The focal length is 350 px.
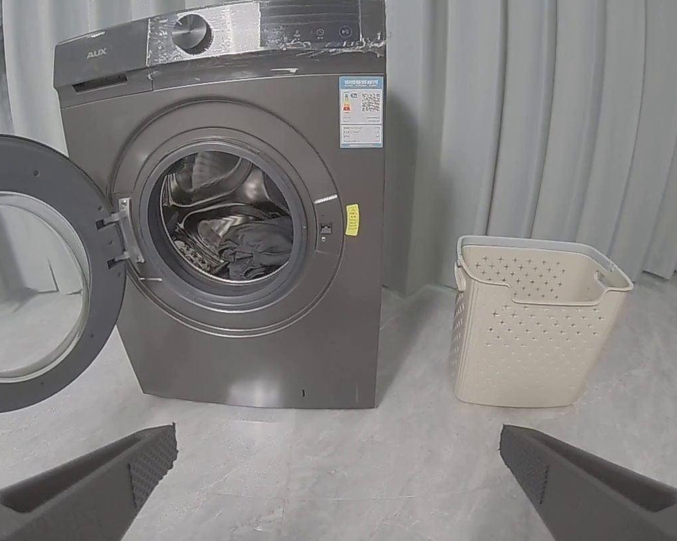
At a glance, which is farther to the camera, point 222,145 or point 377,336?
point 377,336

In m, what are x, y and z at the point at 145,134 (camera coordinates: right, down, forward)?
(-0.332, -0.233, 0.523)

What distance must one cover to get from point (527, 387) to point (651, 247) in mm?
1082

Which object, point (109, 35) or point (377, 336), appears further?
point (377, 336)

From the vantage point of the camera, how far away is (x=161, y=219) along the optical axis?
0.64m

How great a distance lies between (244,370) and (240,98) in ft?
1.81

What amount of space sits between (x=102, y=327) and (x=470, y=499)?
2.532ft

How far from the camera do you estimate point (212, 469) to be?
2.134ft

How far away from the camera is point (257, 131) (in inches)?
20.57

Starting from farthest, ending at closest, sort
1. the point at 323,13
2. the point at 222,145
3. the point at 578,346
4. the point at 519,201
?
1. the point at 519,201
2. the point at 578,346
3. the point at 222,145
4. the point at 323,13

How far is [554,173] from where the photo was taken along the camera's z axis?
3.501 ft

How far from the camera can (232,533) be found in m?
0.53

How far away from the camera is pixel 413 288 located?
1258 mm

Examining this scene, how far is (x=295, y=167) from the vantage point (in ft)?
1.80

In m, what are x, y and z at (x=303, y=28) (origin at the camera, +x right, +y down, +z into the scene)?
(-0.050, -0.353, 0.439)

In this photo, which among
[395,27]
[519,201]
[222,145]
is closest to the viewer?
[222,145]

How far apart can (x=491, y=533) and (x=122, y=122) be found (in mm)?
975

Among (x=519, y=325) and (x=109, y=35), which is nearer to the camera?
(x=109, y=35)

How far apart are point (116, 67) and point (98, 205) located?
236mm

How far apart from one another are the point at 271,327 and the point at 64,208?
435 mm

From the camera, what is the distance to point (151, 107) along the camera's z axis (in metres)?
0.49

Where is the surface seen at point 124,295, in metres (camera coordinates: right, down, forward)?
(-0.451, 0.056, 0.663)

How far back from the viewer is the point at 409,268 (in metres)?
1.21
